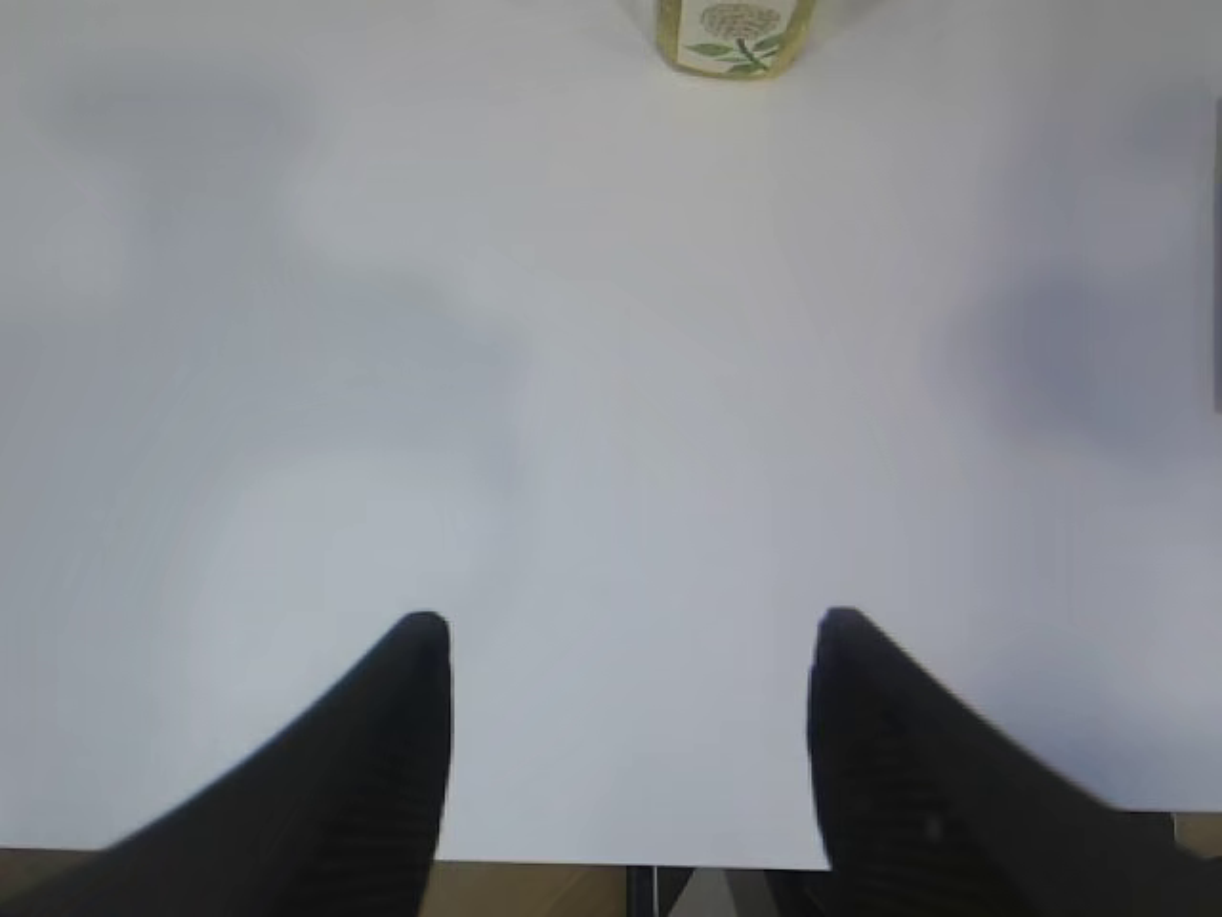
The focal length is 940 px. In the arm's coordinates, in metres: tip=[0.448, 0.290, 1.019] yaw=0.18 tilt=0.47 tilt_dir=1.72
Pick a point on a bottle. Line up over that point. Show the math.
Bottle: pixel (722, 39)
Spot straight below the gripper: (610, 574)
Offset right in the picture ~ 0.041 m
Offset up in the picture ~ 0.203 m
Picture right, in the arm's axes = (cos(yaw), sin(yaw)) = (cos(0.18), sin(0.18)) = (0.984, 0.179)
Picture up, in the arm's axes = (-sin(yaw), cos(yaw)) = (-0.179, 0.984)
Move = offset right * picture right + offset up * picture up = 0.041 * (0.984, 0.179) + 0.203 * (-0.179, 0.984) = (0.004, 0.207) m
Goal = tip + move = (0.448, 0.290) + (0.004, 0.207) = (0.452, 0.497) m
Distance to move = sqrt(0.004**2 + 0.207**2) = 0.207 m
Lined up before moving (within 0.02 m)? 0.207 >= 0.02, so no
